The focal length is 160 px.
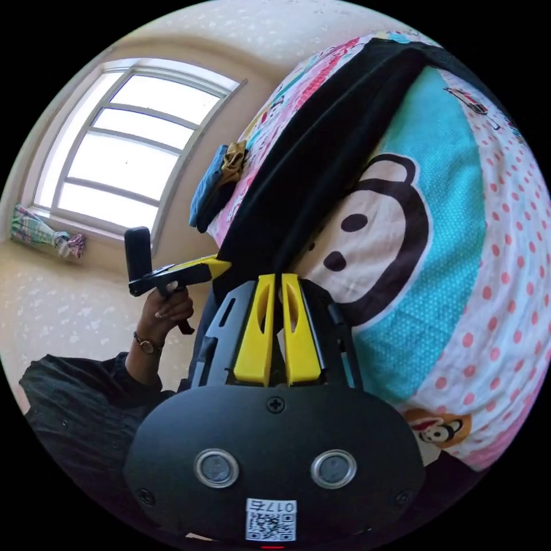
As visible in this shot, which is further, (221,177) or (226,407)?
(221,177)

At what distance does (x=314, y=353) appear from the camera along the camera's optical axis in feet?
0.22

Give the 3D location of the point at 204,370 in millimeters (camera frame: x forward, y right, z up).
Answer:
(60, -32, -39)

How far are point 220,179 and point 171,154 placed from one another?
1283 millimetres

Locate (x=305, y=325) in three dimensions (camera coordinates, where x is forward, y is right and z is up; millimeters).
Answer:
(81, 15, -23)

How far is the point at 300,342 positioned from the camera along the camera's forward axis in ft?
0.24

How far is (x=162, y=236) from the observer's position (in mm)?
1233

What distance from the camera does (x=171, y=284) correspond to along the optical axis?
189 mm

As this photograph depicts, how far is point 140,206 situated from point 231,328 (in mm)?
1751

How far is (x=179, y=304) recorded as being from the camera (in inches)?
8.76

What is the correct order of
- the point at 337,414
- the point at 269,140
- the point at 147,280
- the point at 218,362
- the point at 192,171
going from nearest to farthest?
the point at 337,414
the point at 218,362
the point at 147,280
the point at 269,140
the point at 192,171

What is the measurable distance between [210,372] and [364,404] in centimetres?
6.2

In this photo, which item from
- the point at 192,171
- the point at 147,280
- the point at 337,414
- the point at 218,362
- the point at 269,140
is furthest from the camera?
the point at 192,171

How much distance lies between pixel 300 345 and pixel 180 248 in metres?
1.63

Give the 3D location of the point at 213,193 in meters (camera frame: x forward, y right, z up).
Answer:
(0.488, -0.223, 0.306)

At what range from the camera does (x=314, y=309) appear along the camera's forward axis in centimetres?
8.9

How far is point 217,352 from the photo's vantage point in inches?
2.63

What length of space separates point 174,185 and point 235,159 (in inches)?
40.64

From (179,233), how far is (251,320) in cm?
157.6

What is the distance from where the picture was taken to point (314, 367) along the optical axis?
0.204 ft

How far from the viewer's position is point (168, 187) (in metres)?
1.07

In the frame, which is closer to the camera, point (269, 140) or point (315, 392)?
point (315, 392)

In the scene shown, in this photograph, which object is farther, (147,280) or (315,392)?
(147,280)
